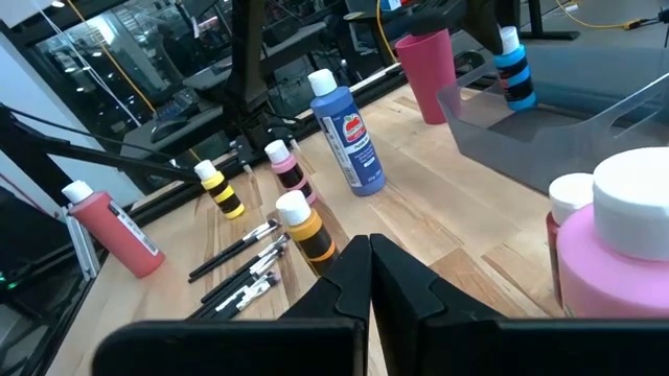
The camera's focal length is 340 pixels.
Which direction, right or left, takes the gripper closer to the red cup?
right

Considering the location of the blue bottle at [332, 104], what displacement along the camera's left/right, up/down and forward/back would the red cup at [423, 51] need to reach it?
left by 12.3 cm; down by 9.5 cm; back by 8.3 cm

